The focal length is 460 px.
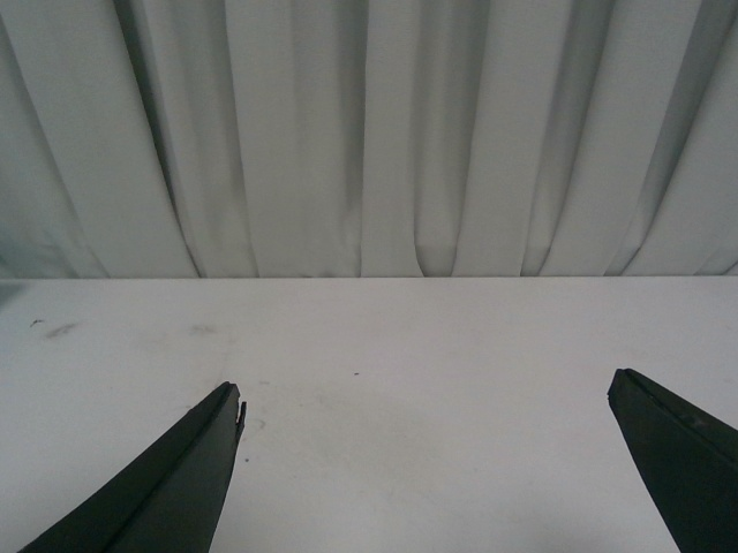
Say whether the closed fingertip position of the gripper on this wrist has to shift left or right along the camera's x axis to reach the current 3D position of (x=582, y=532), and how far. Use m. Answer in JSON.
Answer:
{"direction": "right", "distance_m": 0.148}

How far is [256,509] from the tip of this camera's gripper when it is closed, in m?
0.306

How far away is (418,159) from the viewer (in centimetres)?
46.9

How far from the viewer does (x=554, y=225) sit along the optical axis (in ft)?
1.719

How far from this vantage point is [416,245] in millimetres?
537

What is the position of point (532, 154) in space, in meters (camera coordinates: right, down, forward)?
(0.164, -0.128, 0.460)

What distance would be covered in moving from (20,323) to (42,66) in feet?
1.048

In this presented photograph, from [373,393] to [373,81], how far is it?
0.296 metres

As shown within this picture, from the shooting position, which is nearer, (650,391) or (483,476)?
(650,391)

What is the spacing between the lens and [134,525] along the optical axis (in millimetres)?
67

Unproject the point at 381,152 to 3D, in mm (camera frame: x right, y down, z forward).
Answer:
(12, -128, 454)

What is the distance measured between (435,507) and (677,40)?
17.66 inches

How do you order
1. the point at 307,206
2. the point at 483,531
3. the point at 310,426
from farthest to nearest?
the point at 307,206 > the point at 310,426 > the point at 483,531

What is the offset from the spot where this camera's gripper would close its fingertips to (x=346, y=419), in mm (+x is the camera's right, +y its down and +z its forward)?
(-29, 106, 326)

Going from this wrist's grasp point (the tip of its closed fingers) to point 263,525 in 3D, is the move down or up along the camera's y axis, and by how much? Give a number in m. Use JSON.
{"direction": "down", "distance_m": 0.159}

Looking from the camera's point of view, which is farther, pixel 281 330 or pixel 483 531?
pixel 281 330

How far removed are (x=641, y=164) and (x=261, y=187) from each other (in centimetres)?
39.5

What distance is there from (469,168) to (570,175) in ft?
0.361

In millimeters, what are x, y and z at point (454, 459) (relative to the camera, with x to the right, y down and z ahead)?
(73, 150, 389)

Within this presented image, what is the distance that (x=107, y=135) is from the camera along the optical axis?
1.491ft

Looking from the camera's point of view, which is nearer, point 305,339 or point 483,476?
point 483,476

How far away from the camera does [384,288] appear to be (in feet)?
2.046

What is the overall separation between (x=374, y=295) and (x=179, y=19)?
0.370 m

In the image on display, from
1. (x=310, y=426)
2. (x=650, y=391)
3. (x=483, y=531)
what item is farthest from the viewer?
(x=310, y=426)

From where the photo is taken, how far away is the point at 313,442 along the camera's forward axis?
15.86 inches

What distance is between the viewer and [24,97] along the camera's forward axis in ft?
1.410

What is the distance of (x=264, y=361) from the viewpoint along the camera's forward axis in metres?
0.502
